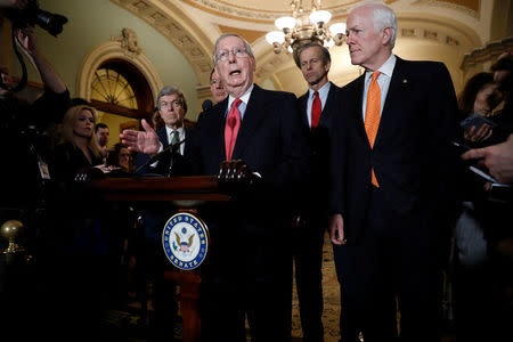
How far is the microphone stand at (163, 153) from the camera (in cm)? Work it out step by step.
Edge pixels: (135, 170), (187, 139)
Actual size: about 20.9 cm
Apparent size = sqrt((187 - 135)^2 + (170 - 139)^2) = 61 px
Focal length: about 330 px
Depth = focal length * actual size / apparent size = 330 * 20.9 / 61 = 113.1 cm
